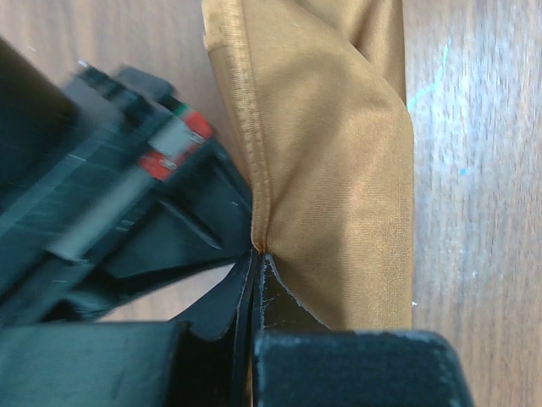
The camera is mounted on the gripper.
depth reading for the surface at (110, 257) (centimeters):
10.7
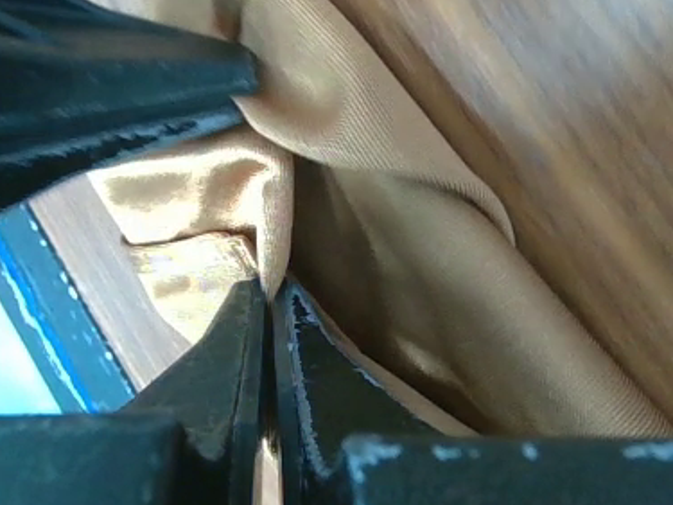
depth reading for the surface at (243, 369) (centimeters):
9.4
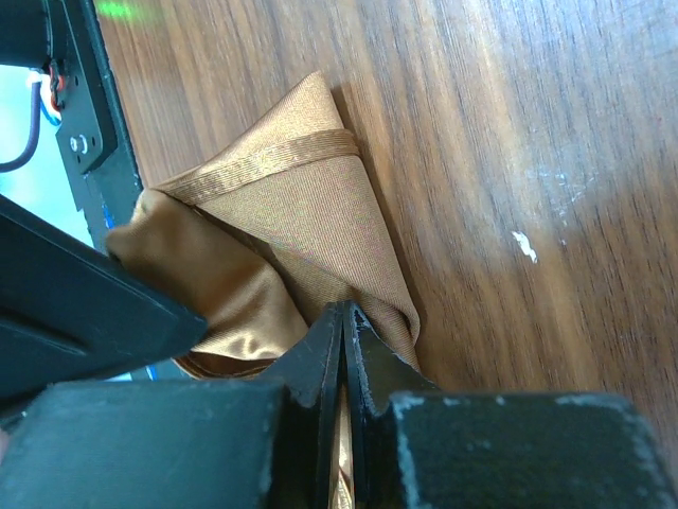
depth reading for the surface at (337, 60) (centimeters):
13.6
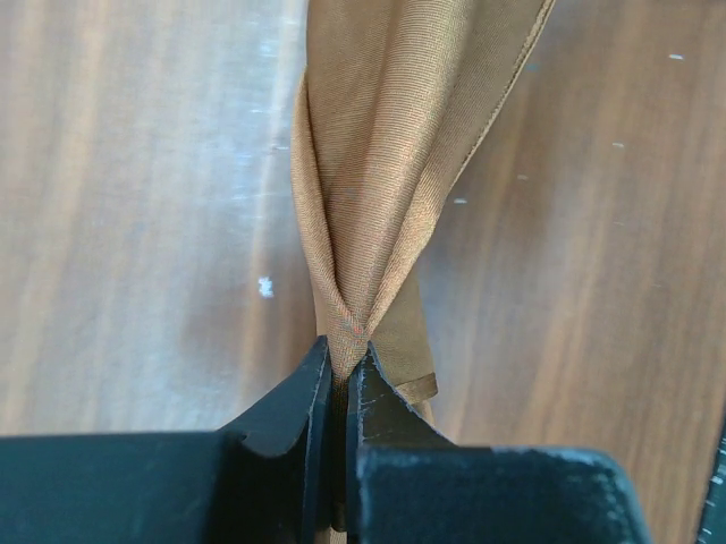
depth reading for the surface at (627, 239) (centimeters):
20.1
